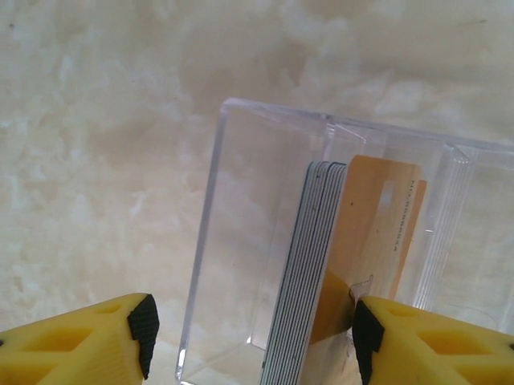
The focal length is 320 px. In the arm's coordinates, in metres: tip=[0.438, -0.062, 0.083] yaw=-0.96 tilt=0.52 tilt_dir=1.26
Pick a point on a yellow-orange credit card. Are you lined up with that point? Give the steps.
Yellow-orange credit card: pixel (373, 233)
Spot straight below the gripper: (299, 257)
Error right in the picture ≈ 0.032 m
Error up in the picture ≈ 0.024 m
Picture right, in the arm's axes = (cos(yaw), sin(yaw)) = (cos(-0.96), sin(-0.96)) = (0.574, -0.819)
Picture up, in the arm's axes = (-sin(yaw), cos(yaw)) = (0.819, 0.574)
Move = error right · picture right + error up · picture up = 0.032 · (0.574, -0.819) + 0.024 · (0.819, 0.574) = (0.038, -0.012) m
Target = tip + move = (0.438, -0.062) + (0.038, -0.012) = (0.476, -0.074) m
Length of the move = √(0.038² + (-0.012)²) = 0.040 m
Lined up (within 0.02 m)? 0.040 ≥ 0.02, so no
